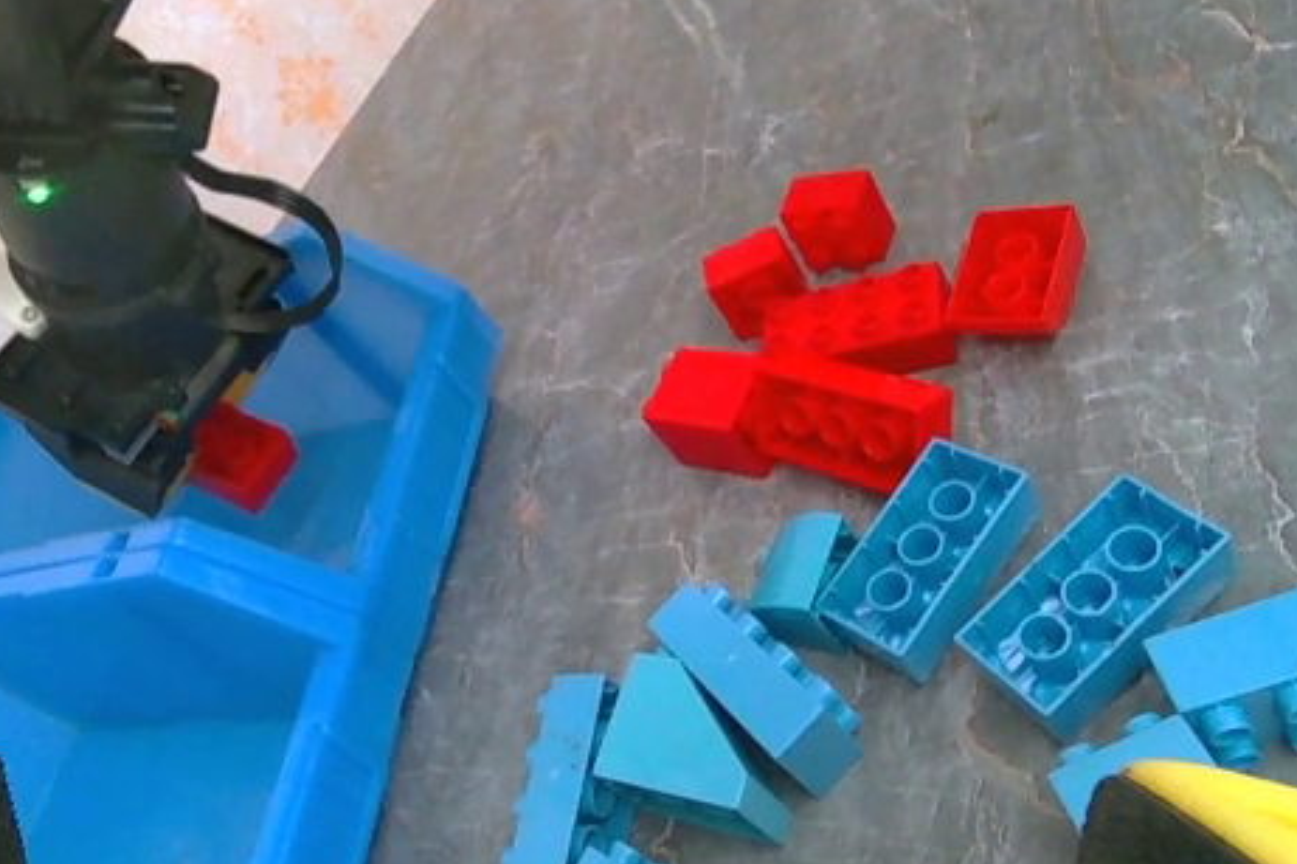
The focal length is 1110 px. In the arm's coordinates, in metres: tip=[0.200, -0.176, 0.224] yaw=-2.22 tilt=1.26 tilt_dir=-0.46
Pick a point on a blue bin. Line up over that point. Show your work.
Blue bin: pixel (409, 538)
Going straight down, the gripper lands: below the picture
Gap right in the picture ≈ -0.166 m
Gap up in the picture ≈ 0.203 m
Picture right, in the arm's axes = (cos(yaw), sin(yaw)) = (cos(-2.22), sin(-2.22)) = (-0.605, -0.797)
Picture up, in the arm's axes = (-sin(yaw), cos(yaw)) = (0.797, -0.605)
Move = gap right × picture right + gap up × picture up = -0.166 × (-0.605, -0.797) + 0.203 × (0.797, -0.605) = (0.262, 0.009) m
Goal = tip + move = (0.200, -0.176) + (0.262, 0.009) = (0.462, -0.167) m
Distance to move = √(0.262² + 0.009²) = 0.262 m
Already lined up (within 0.02 m)? 0.262 ≥ 0.02, so no
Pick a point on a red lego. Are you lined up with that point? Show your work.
Red lego: pixel (240, 460)
Going straight down, the gripper lands: below the picture
Gap right in the picture ≈ -0.236 m
Gap up in the picture ≈ 0.251 m
Picture right, in the arm's axes = (cos(yaw), sin(yaw)) = (cos(-2.22), sin(-2.22)) = (-0.605, -0.797)
Picture up, in the arm's axes = (-sin(yaw), cos(yaw)) = (0.797, -0.605)
Move = gap right × picture right + gap up × picture up = -0.236 × (-0.605, -0.797) + 0.251 × (0.797, -0.605) = (0.343, 0.036) m
Goal = tip + move = (0.200, -0.176) + (0.343, 0.036) = (0.543, -0.140) m
Distance to move = √(0.343² + 0.036²) = 0.345 m
Lined up (within 0.02 m)? 0.345 ≥ 0.02, so no
